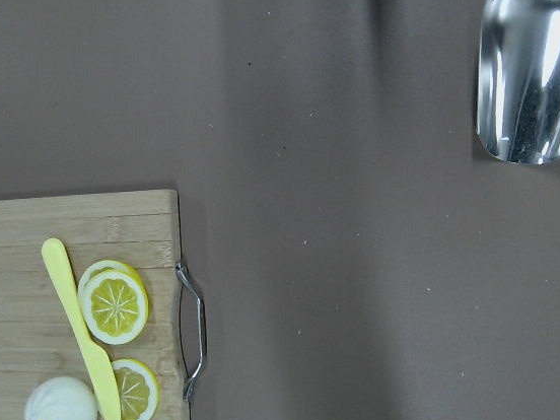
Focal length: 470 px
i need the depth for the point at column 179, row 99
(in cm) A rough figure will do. 41 centimetres from the camera.
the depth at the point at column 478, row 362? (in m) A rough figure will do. The point at column 478, row 362 sits about 0.35 metres away.
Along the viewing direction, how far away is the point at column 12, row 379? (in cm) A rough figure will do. Somewhere near 42 centimetres.
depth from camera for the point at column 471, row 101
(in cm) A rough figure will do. Somewhere near 35 centimetres.
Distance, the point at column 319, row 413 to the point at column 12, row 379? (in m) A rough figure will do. Approximately 0.28 metres.
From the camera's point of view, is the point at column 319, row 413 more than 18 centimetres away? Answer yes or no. Yes.
